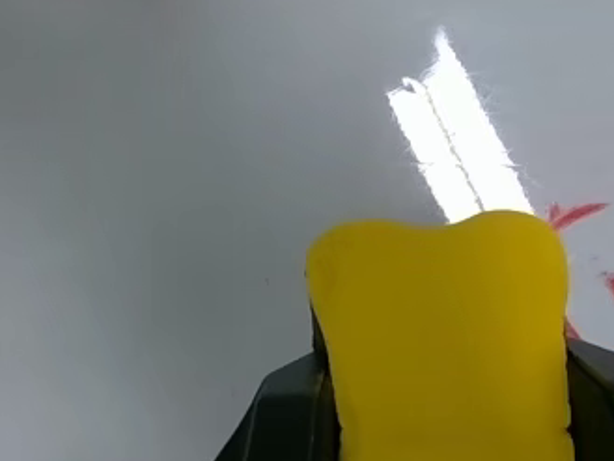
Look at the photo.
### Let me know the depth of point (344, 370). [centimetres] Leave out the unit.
8.2

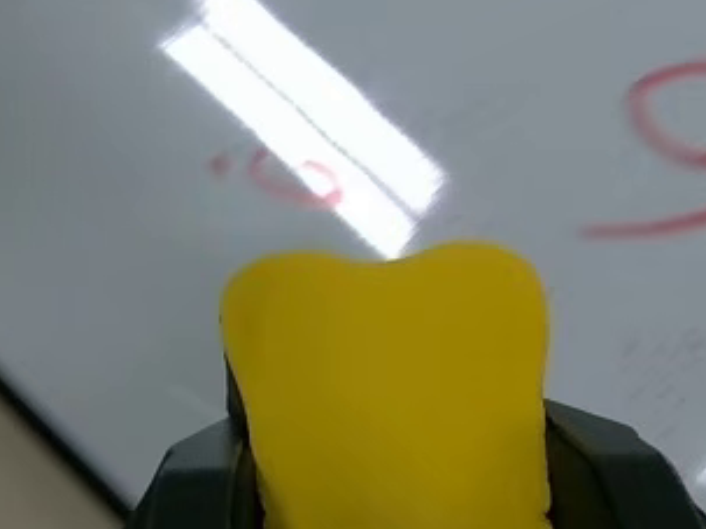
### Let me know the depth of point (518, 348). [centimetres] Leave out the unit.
9.3

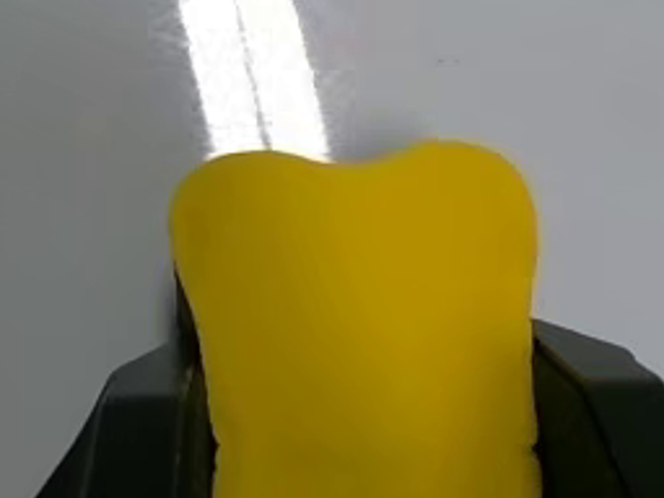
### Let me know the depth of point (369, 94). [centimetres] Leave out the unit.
11.8

